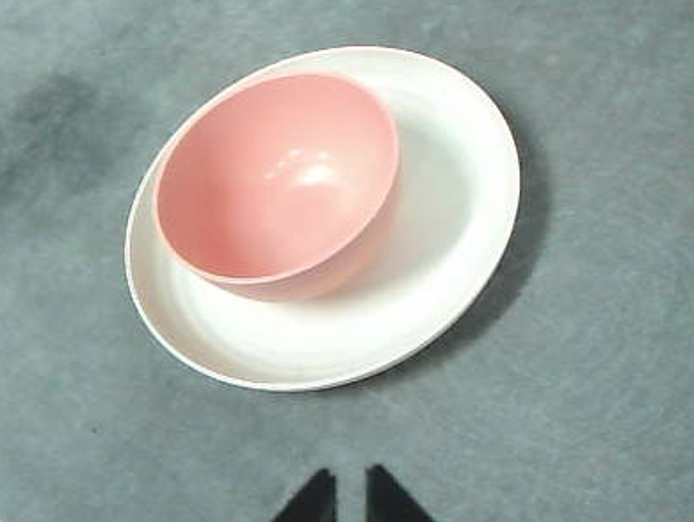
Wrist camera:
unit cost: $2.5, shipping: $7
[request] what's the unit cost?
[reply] $2.5
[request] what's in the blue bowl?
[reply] The bowl is pink, and it's empty
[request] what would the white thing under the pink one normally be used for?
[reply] serving or eating food
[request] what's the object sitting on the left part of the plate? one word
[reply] bowl
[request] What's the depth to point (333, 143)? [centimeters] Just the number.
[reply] 40.3
